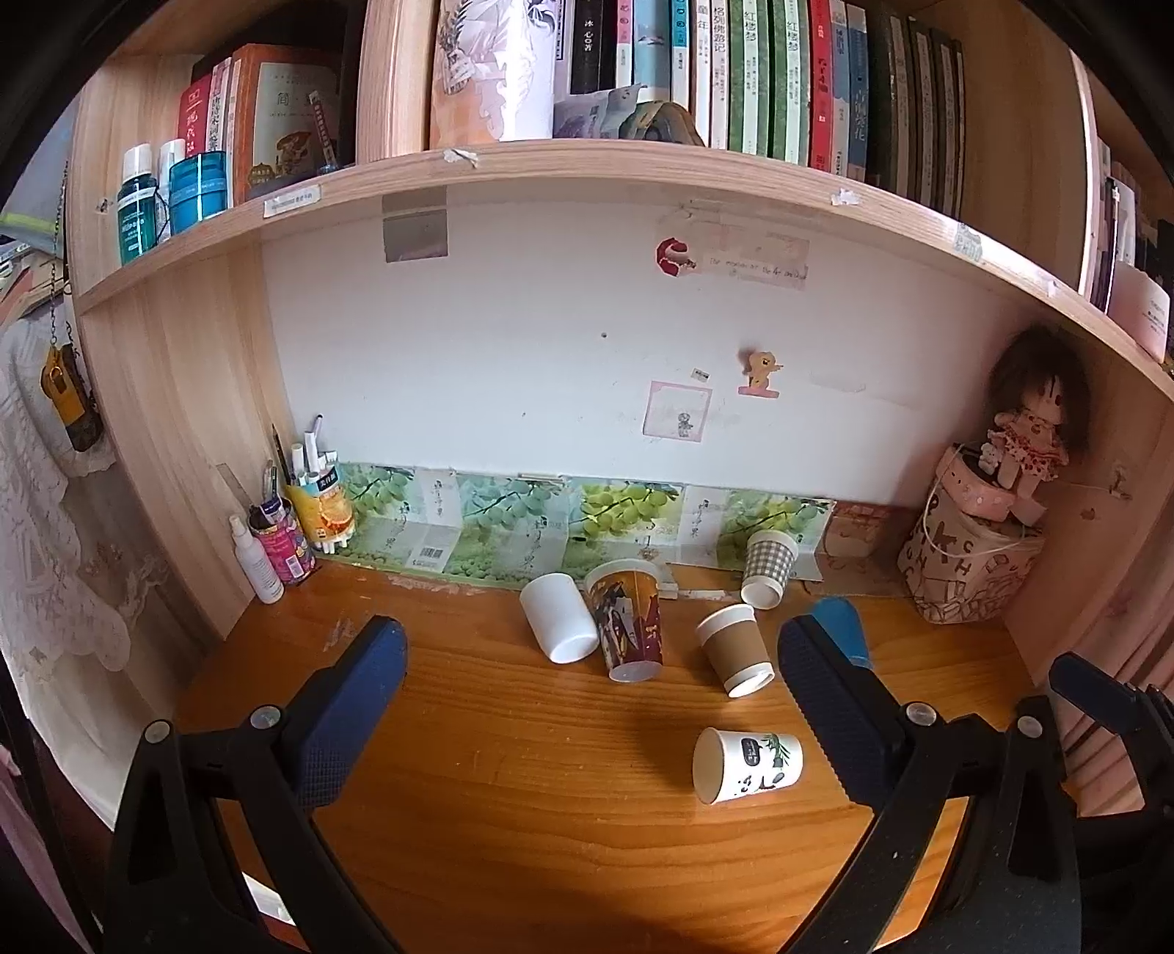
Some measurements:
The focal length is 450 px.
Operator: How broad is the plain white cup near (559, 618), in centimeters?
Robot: 6.3 centimeters
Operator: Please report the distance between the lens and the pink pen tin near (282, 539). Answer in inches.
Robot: 19.4 inches
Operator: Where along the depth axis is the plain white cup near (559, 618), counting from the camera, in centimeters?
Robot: 45.6 centimeters
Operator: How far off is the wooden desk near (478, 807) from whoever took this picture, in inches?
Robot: 12.7 inches
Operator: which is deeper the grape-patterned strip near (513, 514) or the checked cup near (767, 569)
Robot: The grape-patterned strip
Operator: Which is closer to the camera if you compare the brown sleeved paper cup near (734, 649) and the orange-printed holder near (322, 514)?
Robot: The brown sleeved paper cup
